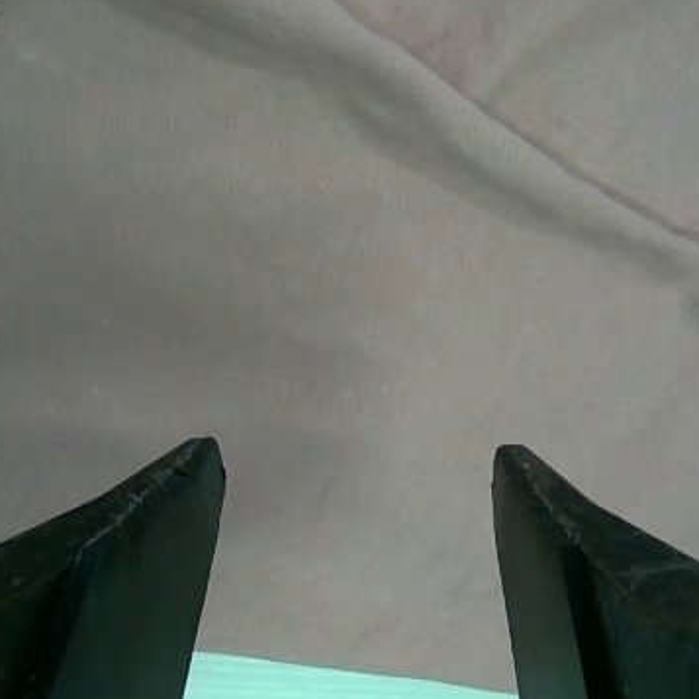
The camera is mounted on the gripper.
how far till the fingertips are even with the cloth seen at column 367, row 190
a) 0.065 metres
b) 0.046 metres
a
